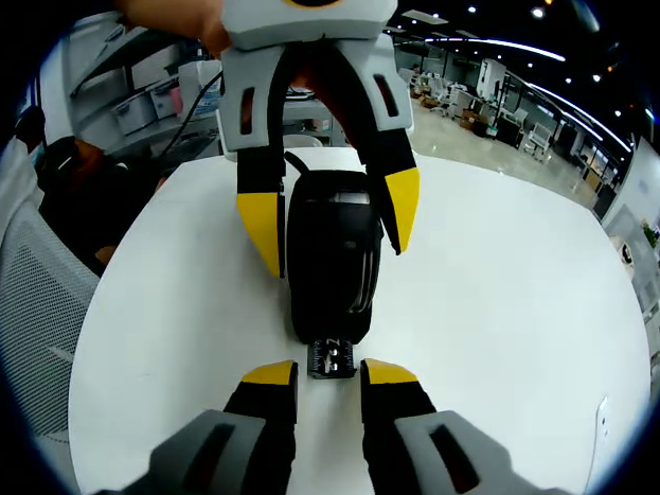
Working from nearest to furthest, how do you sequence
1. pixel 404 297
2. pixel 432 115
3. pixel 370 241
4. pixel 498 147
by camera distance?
pixel 370 241 < pixel 404 297 < pixel 498 147 < pixel 432 115

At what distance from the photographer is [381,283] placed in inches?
6.70

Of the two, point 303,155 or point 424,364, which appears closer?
point 424,364

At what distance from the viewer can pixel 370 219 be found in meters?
0.099

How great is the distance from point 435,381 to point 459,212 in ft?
0.650

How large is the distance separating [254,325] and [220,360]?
3.6 cm

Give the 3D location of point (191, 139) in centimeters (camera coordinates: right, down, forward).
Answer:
(-94.1, -74.3, 118.6)

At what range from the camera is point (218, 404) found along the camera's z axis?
0.342 ft

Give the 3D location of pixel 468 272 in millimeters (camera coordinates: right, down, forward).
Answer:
(128, 23, 178)

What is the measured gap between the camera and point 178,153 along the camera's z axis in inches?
40.32

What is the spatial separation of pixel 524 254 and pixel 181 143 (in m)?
1.702

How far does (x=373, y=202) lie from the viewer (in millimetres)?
104

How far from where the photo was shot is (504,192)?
292 mm

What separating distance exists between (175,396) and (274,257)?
0.126 m

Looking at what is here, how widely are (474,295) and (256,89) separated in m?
0.215

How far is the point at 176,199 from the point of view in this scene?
0.247 meters

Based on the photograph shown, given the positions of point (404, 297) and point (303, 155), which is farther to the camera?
point (303, 155)

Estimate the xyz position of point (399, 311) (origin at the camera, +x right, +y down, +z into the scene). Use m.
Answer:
(0.051, 0.046, 0.155)

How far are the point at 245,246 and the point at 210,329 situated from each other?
0.266 ft

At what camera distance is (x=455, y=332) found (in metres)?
0.142

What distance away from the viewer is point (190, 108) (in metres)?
0.636

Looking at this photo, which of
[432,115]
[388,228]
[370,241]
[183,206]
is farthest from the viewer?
[432,115]

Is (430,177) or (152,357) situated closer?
(152,357)
